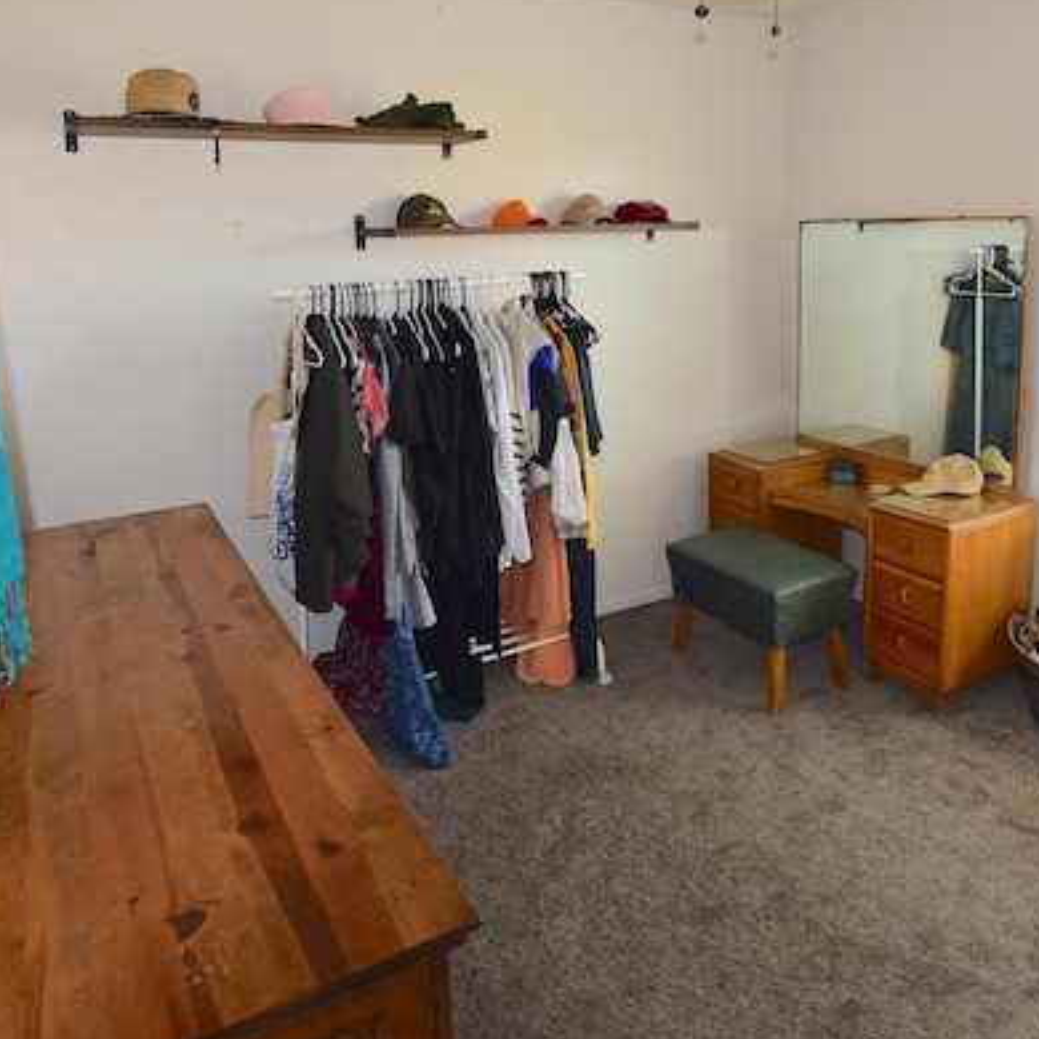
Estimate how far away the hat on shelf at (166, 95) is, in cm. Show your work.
Endpoints: (124, 90), (199, 94)
True size ≈ 21.4 cm
Size in the image = √((199 − 124)² + (94 − 90)²) = 75 px
Focal length ≈ 930 px
Depth = focal length × true size / size in the image = 930 × 21.4 / 75 = 265.4 cm
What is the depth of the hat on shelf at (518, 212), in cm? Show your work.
Endpoints: (489, 224), (548, 220)
True size ≈ 21.3 cm
Size in the image = √((548 − 489)² + (224 − 220)²) = 59 px
Depth = focal length × true size / size in the image = 930 × 21.3 / 59 = 335.7 cm
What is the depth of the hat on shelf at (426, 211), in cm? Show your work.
Endpoints: (395, 225), (457, 225)
True size ≈ 21.3 cm
Size in the image = 457 − 395 = 62 px
Depth = focal length × true size / size in the image = 930 × 21.3 / 62 = 319.5 cm
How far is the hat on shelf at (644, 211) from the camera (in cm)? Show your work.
Endpoints: (611, 215), (669, 215)
True size ≈ 22.5 cm
Size in the image = 669 − 611 = 58 px
Depth = focal length × true size / size in the image = 930 × 22.5 / 58 = 360.8 cm
